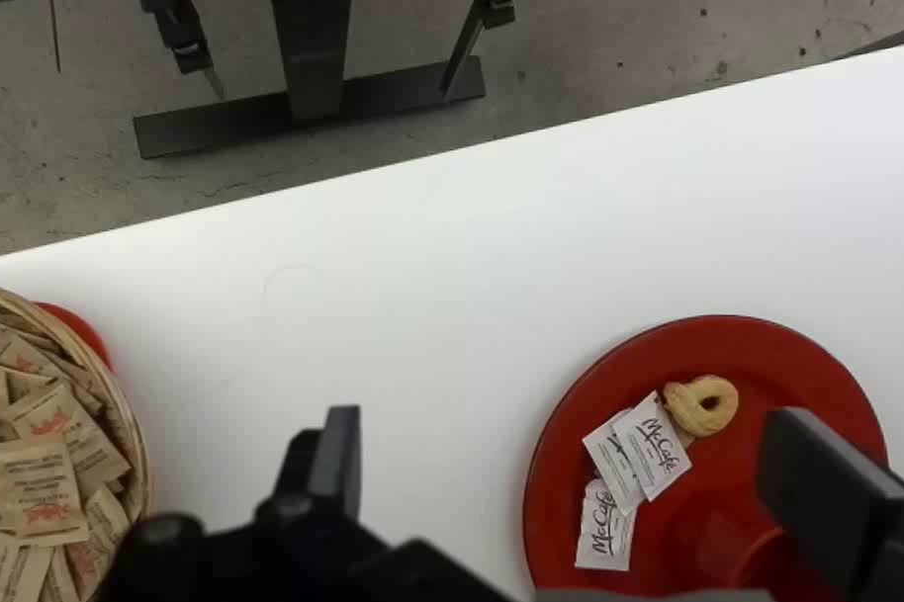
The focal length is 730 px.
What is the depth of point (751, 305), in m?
0.493
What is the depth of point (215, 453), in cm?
46.4
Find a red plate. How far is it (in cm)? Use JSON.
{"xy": [780, 369], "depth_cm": 49.1}
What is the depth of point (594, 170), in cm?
46.9
